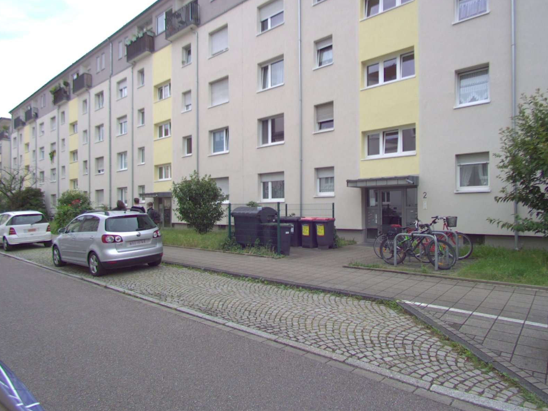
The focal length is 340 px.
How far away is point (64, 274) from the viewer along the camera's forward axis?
9087 mm

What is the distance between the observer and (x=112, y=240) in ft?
27.3

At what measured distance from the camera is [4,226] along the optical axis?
47.3 ft

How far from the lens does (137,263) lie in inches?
342

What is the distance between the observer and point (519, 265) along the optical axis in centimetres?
704

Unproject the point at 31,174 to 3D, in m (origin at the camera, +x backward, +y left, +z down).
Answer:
(-42.97, 30.02, -3.74)

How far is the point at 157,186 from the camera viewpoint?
2361cm

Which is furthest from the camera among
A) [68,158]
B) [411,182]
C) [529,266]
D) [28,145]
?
[28,145]

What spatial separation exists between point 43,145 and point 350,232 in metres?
40.0

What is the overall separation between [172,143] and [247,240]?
13725 mm

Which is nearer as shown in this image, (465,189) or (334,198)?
(465,189)

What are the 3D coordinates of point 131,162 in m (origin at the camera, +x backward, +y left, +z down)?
(-25.86, 10.61, -3.12)

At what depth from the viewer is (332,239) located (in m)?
11.7

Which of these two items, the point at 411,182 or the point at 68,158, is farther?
the point at 68,158

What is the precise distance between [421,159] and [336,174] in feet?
11.4

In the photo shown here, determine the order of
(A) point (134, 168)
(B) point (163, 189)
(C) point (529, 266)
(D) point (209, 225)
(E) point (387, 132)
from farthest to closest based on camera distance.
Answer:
(A) point (134, 168) → (B) point (163, 189) → (D) point (209, 225) → (E) point (387, 132) → (C) point (529, 266)

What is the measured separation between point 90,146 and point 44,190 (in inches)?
521

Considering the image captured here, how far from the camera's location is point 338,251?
11.5 m

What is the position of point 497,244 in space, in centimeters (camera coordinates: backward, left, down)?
(-1072, -700, 118)

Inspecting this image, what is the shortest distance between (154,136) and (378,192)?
16843 mm

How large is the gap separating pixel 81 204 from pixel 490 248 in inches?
1037

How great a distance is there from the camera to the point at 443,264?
302 inches

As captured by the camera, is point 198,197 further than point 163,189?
No
